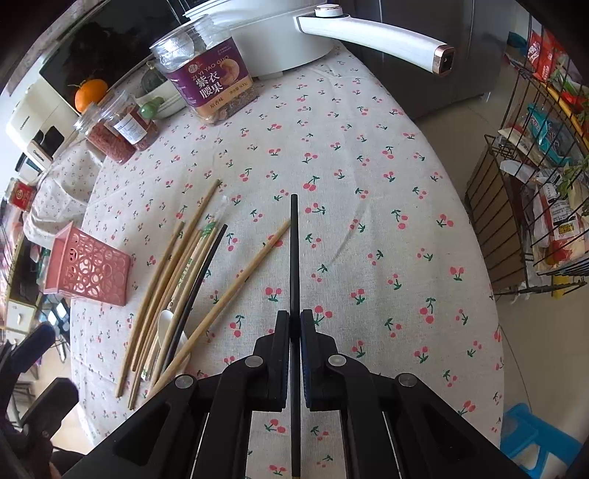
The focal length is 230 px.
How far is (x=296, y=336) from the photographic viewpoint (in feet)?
0.388

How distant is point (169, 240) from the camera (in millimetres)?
226

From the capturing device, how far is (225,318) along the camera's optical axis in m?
0.183

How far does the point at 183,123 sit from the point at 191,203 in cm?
19.5

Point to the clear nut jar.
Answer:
(209,79)

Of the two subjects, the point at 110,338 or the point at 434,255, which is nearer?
the point at 434,255

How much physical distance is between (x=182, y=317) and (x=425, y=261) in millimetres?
209

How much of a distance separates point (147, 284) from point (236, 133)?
21.6 centimetres

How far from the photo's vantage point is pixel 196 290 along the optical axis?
190 millimetres

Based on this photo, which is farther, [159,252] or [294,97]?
[294,97]

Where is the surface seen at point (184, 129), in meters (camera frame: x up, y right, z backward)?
(0.211, -0.181, -0.292)

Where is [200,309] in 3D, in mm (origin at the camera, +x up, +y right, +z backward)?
(-46, -87, -191)

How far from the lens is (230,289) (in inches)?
7.19

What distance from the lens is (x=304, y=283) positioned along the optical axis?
17.7 cm

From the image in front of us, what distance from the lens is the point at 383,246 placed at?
17.0cm

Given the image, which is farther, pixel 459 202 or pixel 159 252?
pixel 159 252

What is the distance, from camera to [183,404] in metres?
0.054

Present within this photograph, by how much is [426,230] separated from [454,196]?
0.051m
